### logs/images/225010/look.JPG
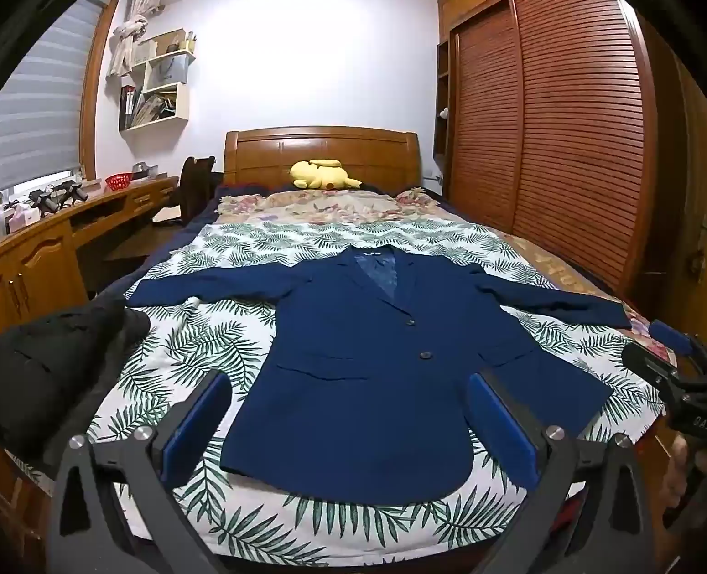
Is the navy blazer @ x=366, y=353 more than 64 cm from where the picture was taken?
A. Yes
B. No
B
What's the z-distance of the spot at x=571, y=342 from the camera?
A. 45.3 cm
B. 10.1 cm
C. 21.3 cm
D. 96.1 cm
A
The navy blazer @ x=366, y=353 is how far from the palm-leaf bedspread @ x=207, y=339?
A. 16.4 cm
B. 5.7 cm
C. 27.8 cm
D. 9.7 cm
C
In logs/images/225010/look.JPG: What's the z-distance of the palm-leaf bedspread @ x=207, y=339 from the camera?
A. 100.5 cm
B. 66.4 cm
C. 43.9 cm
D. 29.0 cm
C
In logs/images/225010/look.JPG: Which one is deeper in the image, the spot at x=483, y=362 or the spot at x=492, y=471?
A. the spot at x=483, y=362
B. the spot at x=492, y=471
A
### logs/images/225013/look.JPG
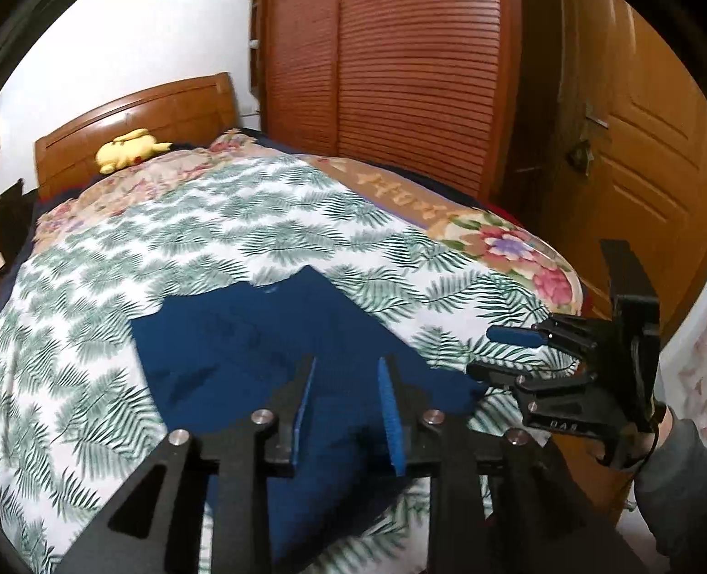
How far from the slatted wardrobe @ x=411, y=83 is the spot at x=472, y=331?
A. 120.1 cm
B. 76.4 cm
B
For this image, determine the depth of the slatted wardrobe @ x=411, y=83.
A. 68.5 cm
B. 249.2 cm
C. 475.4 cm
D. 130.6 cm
A
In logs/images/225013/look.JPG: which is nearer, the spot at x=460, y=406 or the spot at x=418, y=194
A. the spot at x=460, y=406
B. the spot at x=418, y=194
A
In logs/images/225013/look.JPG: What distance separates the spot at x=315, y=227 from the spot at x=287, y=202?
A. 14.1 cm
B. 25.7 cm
A
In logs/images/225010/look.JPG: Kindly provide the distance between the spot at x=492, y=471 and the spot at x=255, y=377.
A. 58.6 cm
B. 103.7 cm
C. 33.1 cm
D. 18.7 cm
C
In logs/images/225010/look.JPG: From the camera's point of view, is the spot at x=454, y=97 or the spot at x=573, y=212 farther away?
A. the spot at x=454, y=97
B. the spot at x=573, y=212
A
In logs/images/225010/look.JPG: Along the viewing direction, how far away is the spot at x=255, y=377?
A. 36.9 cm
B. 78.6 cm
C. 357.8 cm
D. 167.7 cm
A
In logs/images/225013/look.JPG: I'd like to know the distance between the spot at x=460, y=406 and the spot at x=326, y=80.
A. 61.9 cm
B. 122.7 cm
B
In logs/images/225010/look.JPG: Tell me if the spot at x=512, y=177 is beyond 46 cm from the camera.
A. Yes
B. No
A
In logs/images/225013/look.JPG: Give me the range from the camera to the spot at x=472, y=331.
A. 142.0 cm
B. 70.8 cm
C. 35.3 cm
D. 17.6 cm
C
